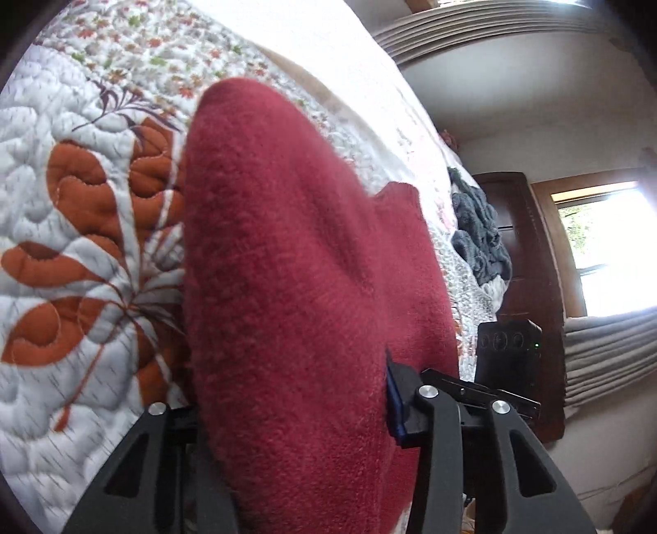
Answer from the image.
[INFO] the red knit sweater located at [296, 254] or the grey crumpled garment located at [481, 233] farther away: the grey crumpled garment
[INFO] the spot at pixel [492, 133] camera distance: 61.0 inches
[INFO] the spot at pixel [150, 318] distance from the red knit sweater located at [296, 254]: 2.6 inches
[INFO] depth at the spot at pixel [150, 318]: 3.2 inches
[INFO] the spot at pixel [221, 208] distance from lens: 2.4 inches
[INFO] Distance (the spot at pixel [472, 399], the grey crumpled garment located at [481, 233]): 38.3 inches
